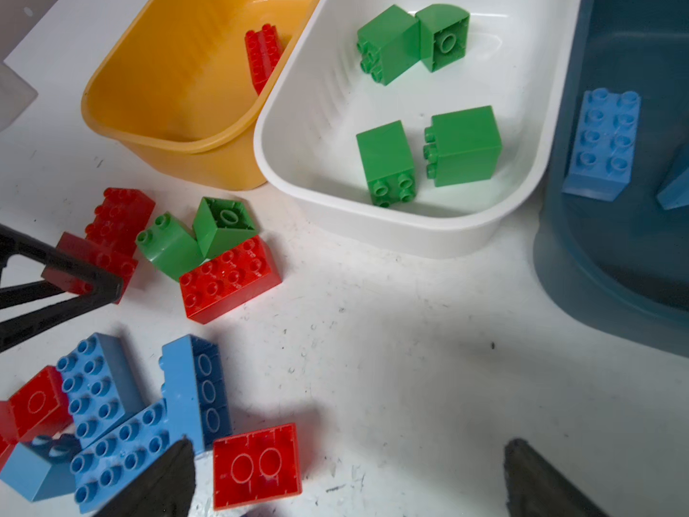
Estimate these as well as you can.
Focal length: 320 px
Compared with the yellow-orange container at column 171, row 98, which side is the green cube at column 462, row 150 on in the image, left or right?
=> right
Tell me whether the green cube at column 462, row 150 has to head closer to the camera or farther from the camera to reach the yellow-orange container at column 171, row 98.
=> farther
